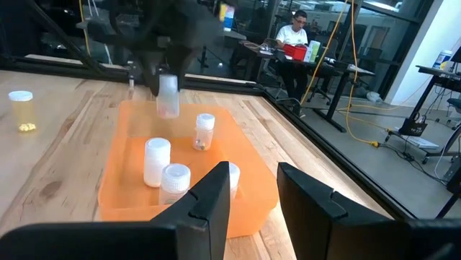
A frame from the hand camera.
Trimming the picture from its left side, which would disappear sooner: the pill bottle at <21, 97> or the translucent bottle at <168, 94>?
the pill bottle
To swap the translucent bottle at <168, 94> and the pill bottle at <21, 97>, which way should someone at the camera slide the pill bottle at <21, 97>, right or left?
right
